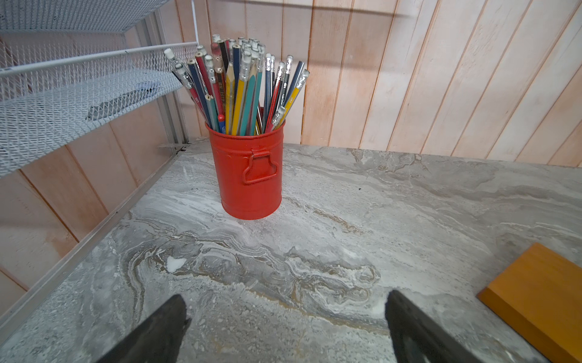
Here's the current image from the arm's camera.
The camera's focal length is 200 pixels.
Which way must you shift to be aligned with the rack at (61, 97): left or right?
Answer:
left
If we only count the gripper's forward direction, how far is the rack at (61, 97) from the fingertips, in m?
Answer:
roughly 0.114 m
Tell me if the red pencil cup is further right than the fingers.
Answer:
no
What forward advance puts the fingertips level with the red pencil cup, in m?
Answer:
roughly 0.155 m
